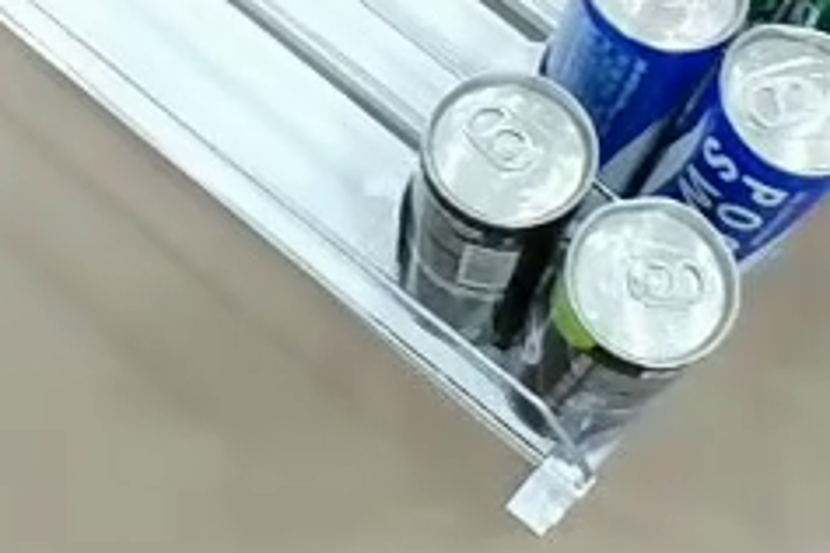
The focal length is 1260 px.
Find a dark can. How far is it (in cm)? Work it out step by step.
Location: (509, 148)
Endpoints: (418, 162), (555, 233)
Size in pixels = √((555 - 418)² + (233 - 162)²) = 154 px
Real size ≈ 4.5 cm
Distance from the camera = focal length · real size / size in pixels = 1260 · 4.5 / 154 = 36.8 cm
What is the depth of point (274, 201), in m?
0.476
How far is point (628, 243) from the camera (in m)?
0.361
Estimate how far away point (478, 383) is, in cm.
46.6
